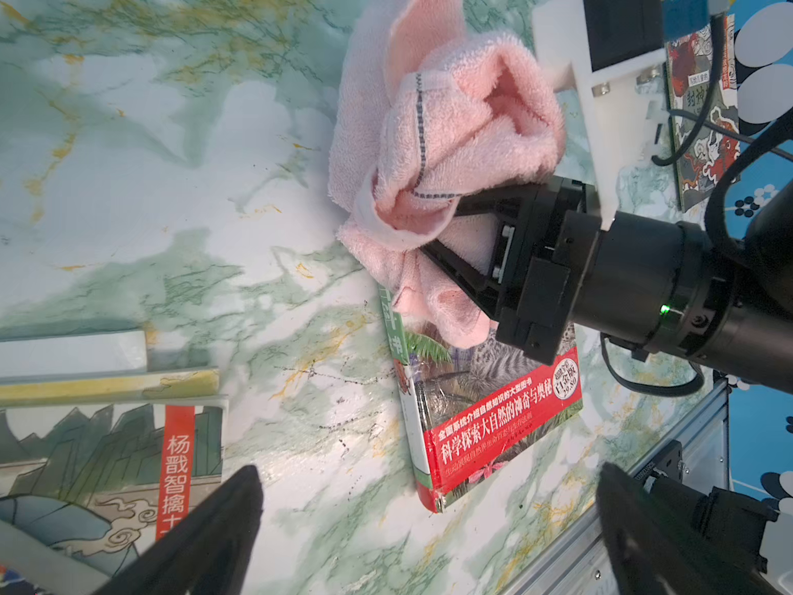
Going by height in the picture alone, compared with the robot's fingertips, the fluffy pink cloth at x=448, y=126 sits higher.
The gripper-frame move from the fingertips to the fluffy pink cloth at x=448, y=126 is 1.1 centimeters to the right, 8.0 centimeters up and 9.0 centimeters forward.
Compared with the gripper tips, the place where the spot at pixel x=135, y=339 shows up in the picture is higher.
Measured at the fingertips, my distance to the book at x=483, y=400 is 18.6 centimeters.
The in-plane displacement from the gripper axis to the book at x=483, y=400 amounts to 4.8 centimeters to the right and 10.8 centimeters down.
